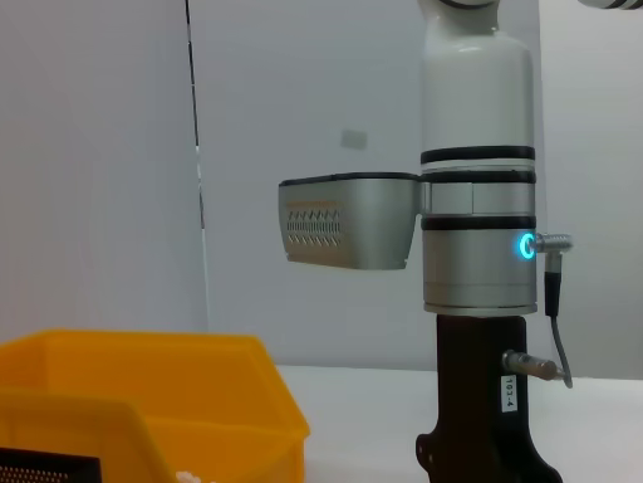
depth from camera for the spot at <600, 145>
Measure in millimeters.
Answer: 2138 millimeters
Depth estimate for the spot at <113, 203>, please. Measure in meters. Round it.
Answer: 0.75 meters
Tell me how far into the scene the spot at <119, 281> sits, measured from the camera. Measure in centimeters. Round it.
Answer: 76 centimeters
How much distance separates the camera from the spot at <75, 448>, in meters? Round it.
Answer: 0.41 meters
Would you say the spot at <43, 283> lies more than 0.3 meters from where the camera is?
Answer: yes
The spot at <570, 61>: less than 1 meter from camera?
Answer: no
